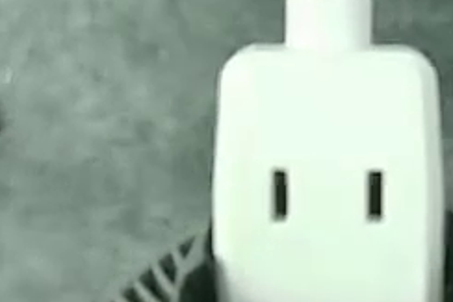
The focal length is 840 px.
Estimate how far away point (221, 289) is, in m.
0.108
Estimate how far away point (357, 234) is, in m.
0.107
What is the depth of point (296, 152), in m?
0.107
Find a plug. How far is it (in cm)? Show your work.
Position in the image: (329, 138)
Endpoints: (214, 207), (442, 207)
Span in pixels = 442 − 214 = 228 px
True span ≈ 2.9 cm
Distance = focal length × true span ÷ span in pixels = 840 × 2.9 ÷ 228 = 10.7 cm
